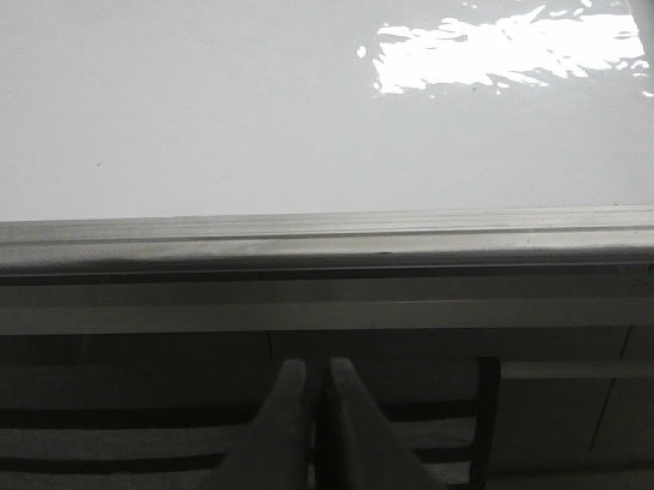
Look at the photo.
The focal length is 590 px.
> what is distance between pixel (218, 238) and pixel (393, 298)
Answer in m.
About 0.08 meters.
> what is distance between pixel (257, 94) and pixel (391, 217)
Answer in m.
About 0.08 meters.
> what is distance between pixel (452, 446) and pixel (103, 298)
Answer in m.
About 0.24 meters.
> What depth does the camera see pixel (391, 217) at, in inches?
About 9 inches.
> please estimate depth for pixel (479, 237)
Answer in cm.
About 23 centimeters.
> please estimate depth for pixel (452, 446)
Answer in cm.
About 38 centimeters.
